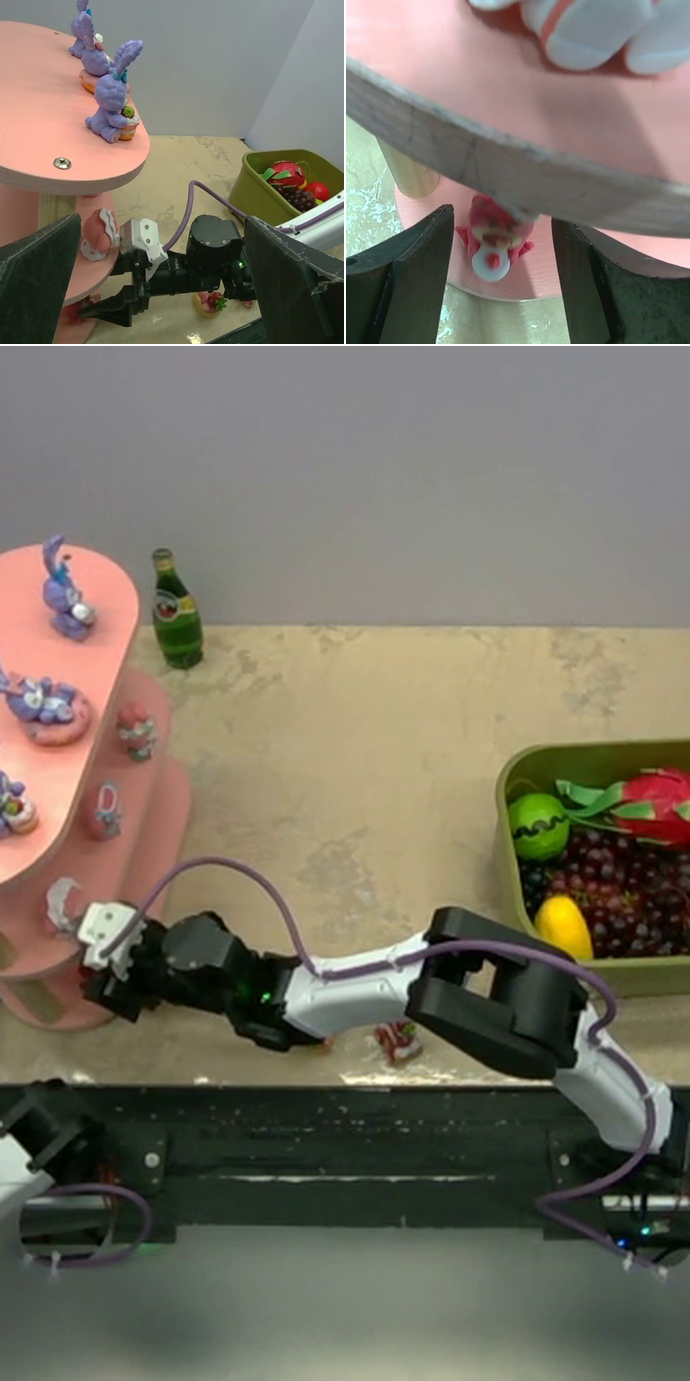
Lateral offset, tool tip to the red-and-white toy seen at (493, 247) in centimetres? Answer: left: 0.5 centimetres
